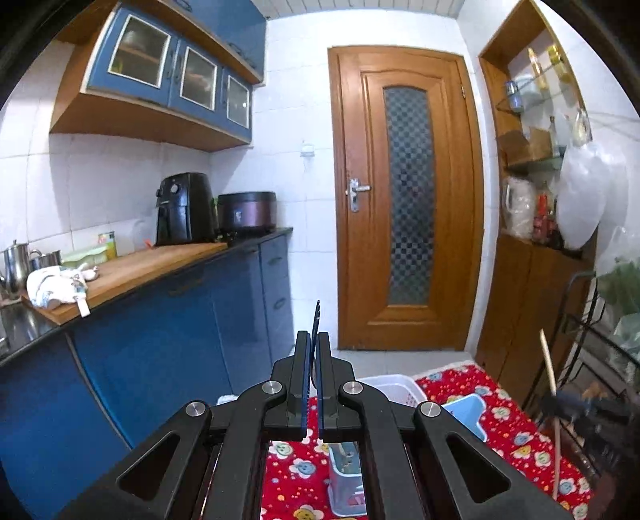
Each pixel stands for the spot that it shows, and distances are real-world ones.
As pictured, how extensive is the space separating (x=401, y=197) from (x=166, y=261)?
1158 millimetres

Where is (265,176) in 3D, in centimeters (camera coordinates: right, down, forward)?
(-29.3, -57.5, 135.9)

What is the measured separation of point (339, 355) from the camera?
151.4 cm

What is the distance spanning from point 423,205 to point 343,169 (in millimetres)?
479

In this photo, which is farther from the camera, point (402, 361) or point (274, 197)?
point (402, 361)

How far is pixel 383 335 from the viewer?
4.803 ft

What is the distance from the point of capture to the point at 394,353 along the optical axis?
57.94 inches

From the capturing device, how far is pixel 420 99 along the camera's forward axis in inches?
41.27

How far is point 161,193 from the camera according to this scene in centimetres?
79.4

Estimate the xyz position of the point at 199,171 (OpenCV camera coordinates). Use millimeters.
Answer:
(-699, -622, 1280)

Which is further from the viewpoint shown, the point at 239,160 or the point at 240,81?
the point at 239,160

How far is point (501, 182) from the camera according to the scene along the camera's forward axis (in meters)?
0.963

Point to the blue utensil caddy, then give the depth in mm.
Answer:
(466,412), 239 mm

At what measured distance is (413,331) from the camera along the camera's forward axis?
56.04 inches

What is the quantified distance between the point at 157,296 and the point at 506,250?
4.676ft

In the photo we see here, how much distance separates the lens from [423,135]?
3.652 ft

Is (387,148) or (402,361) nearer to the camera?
(387,148)

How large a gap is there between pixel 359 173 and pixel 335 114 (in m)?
0.373

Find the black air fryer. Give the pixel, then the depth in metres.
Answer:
[185, 208], 0.799 metres
